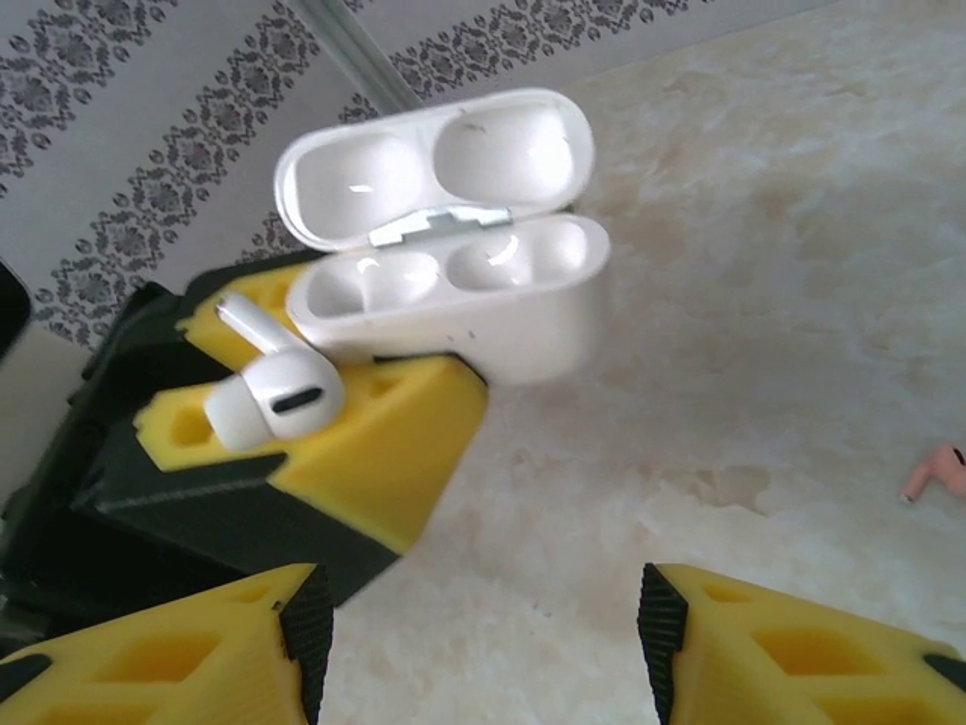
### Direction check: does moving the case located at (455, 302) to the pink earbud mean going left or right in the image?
right

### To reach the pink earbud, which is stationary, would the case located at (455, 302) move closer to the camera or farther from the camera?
farther

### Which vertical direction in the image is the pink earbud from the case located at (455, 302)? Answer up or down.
down

